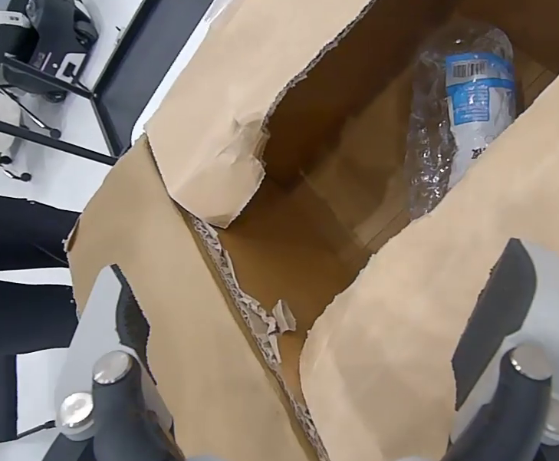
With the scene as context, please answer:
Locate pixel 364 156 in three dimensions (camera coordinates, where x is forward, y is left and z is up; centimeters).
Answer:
(33.9, -7.8, 6.4)

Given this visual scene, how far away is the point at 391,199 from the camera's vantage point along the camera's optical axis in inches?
12.53

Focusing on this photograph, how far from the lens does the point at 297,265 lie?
29.0cm

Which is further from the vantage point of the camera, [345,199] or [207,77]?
[345,199]

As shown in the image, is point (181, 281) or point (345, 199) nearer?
point (181, 281)

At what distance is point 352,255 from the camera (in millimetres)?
334

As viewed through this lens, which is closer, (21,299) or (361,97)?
(361,97)

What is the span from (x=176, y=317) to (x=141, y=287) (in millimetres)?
39

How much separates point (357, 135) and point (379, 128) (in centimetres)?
2.3

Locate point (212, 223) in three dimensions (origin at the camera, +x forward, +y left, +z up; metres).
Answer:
(0.248, 0.044, 0.001)

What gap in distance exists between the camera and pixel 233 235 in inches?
10.28

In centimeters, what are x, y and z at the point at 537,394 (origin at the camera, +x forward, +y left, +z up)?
(6.1, -4.6, -3.0)

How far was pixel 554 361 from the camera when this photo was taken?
67 mm

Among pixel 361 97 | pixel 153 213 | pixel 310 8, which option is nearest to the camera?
pixel 310 8

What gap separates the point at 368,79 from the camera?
1.035ft

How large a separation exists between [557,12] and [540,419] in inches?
9.26

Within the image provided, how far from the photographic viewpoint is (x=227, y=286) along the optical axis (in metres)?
0.216

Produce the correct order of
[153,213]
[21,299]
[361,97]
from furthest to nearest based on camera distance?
[21,299]
[361,97]
[153,213]

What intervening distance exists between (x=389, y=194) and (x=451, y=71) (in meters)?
0.113

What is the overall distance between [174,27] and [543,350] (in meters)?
0.942

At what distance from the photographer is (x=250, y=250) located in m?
0.262

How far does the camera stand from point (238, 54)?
0.734ft
